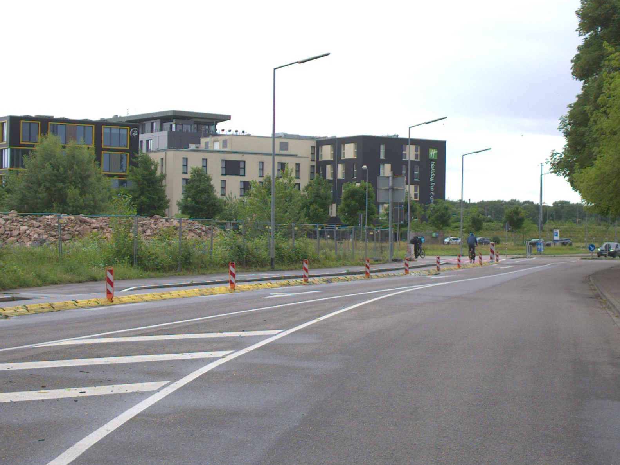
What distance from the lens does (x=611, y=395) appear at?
13.4m

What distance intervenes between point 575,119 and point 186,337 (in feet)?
118

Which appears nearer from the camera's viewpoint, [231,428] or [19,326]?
[231,428]

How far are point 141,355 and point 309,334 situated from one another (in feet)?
13.7

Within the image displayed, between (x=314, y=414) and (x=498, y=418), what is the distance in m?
1.60

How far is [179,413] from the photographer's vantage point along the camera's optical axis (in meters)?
11.0

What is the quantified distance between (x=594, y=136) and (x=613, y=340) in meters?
32.4

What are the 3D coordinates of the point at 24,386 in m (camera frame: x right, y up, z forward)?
(-2.61, -1.40, 12.25)

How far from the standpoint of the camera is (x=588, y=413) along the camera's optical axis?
11.9m

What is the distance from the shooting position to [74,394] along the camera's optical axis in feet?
38.8

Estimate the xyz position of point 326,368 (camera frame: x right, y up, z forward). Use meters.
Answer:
(0.18, -1.50, 14.92)

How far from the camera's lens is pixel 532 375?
15.0 m

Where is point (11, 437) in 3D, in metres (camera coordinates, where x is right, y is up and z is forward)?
(-2.07, -1.42, 9.31)

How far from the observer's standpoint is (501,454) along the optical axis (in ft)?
31.4

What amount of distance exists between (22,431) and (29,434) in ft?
0.45

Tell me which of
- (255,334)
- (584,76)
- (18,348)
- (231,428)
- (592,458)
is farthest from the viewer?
(584,76)

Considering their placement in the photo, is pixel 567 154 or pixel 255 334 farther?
pixel 567 154

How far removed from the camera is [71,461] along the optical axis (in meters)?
8.57

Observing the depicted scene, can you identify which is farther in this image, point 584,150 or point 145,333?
point 584,150

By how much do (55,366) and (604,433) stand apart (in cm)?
596

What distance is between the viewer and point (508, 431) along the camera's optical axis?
34.9ft

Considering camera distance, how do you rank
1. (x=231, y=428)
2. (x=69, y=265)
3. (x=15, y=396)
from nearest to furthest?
1. (x=231, y=428)
2. (x=15, y=396)
3. (x=69, y=265)

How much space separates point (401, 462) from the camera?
359 inches
